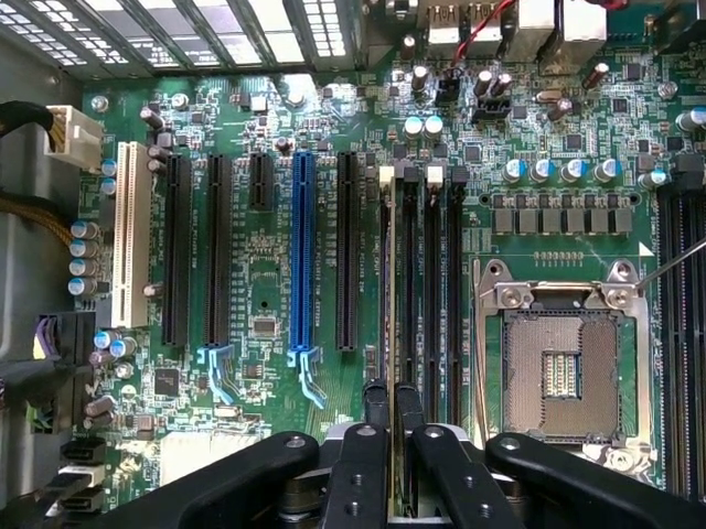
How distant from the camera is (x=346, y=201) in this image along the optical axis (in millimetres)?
199

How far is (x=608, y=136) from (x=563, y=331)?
92 mm

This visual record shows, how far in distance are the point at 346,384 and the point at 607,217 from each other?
13.8cm

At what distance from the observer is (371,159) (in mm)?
204

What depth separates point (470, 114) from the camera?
20.2 centimetres

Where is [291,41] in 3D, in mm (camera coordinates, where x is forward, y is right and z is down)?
(186, -26, -98)

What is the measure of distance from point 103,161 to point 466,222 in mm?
179

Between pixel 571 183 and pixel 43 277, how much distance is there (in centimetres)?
24.7

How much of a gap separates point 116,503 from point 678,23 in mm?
335

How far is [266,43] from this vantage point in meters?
0.19

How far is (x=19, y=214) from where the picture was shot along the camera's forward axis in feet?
0.61

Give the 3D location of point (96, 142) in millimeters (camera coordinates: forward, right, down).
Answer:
(207, -123, -61)

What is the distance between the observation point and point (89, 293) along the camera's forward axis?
0.689 feet

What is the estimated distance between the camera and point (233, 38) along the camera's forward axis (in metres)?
0.18

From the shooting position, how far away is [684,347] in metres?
0.19

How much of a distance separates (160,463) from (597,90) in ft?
0.87

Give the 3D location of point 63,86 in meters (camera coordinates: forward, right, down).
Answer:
(0.211, -0.142, -0.090)

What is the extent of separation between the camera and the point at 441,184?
0.18 metres
